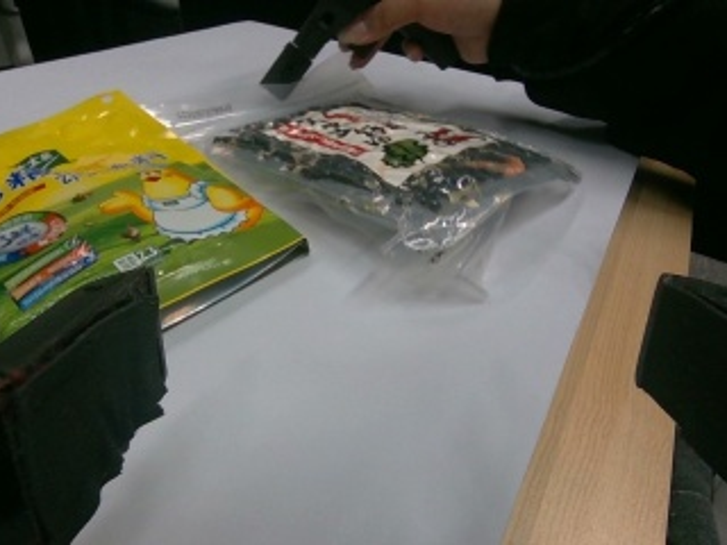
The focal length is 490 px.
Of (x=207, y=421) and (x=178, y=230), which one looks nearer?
(x=207, y=421)

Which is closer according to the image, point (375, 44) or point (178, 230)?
point (178, 230)

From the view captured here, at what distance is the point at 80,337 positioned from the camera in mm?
65

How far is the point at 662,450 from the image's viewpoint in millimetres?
198

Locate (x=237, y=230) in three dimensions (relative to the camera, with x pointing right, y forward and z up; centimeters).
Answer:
(-5.9, 22.8, 1.9)

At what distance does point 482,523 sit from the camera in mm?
151

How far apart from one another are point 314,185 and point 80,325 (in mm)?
208

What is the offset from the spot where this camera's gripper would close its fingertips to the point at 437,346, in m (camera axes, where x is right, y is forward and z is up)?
(0.023, 0.093, -0.023)

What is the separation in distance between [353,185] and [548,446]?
0.502ft

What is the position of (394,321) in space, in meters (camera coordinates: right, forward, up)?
(0.013, 0.217, -0.021)

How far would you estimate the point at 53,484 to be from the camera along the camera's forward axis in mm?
59

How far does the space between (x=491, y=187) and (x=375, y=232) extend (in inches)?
2.66

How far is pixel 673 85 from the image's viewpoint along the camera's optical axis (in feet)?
1.08

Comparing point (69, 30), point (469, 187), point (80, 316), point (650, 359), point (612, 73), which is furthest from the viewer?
point (69, 30)

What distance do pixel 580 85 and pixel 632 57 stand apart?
0.114 ft

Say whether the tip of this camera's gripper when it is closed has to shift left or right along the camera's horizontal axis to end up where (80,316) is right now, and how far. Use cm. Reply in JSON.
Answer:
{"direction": "left", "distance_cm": 4.7}

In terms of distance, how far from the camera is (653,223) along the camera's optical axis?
1.106ft

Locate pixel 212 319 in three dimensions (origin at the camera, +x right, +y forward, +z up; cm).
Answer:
(-6.4, 20.7, -2.0)

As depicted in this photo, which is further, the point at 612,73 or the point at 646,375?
the point at 612,73

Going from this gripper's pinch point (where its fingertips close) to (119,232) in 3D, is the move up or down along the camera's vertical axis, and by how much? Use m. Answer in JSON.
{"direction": "up", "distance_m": 0.025}

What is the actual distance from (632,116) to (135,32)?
2.15 metres

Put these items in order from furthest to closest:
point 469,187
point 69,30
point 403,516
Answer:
point 69,30, point 469,187, point 403,516

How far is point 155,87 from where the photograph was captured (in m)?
0.42

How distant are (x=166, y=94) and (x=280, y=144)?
0.582 ft

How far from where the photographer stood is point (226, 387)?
18.1 cm

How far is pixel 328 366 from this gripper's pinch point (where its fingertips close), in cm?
8.7

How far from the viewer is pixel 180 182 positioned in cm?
25.3
